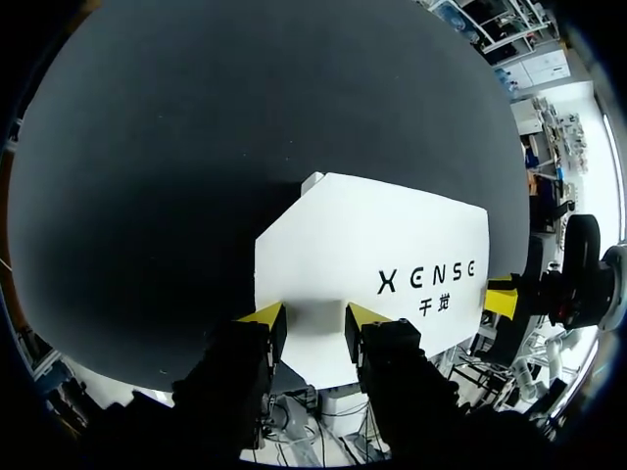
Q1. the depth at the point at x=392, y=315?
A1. 128 mm.

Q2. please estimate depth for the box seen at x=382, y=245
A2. 126 mm, roughly.

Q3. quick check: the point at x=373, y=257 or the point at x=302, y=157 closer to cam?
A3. That's the point at x=373, y=257.

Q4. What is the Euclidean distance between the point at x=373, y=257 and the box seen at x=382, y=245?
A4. Best guess: 10 mm.

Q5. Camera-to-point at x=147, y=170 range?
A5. 111 mm.

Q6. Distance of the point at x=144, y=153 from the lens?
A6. 108 mm from the camera.

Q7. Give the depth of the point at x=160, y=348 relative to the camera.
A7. Around 114 mm.

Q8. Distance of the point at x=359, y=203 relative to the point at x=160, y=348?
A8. Somewhere around 192 mm.

